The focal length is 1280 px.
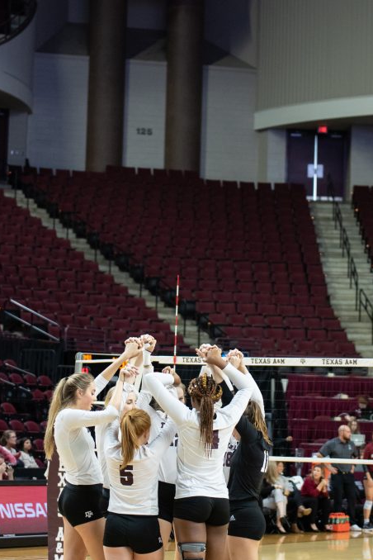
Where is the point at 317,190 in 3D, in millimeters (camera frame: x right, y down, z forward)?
(3644, -2495, 35792)

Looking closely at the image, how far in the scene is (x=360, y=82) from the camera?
3334 centimetres

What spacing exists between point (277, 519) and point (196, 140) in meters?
16.7

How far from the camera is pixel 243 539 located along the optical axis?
8475 millimetres

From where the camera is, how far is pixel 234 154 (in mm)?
35430

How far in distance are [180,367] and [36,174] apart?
37.3 feet

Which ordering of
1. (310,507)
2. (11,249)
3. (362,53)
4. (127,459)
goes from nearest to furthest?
1. (127,459)
2. (310,507)
3. (11,249)
4. (362,53)

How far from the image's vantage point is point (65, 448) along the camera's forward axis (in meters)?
8.48

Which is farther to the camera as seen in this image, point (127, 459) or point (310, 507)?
point (310, 507)

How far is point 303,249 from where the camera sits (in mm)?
31585

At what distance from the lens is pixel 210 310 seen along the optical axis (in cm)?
2757

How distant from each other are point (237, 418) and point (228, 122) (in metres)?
27.6

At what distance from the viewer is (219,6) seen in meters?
35.9

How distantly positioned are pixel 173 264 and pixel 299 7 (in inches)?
361

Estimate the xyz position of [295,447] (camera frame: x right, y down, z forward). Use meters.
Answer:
(1.85, 2.82, 21.97)

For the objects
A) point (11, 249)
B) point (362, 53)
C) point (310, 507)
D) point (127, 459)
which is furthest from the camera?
point (362, 53)

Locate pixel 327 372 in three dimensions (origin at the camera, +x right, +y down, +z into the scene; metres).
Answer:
(2.80, 1.85, 25.85)

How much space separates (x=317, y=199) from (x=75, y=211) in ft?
25.5

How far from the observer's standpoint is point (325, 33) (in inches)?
1331

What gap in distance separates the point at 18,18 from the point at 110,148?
4253 millimetres

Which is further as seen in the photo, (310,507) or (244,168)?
(244,168)

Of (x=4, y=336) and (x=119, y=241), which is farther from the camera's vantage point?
(x=119, y=241)

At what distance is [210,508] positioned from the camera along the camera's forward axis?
322 inches
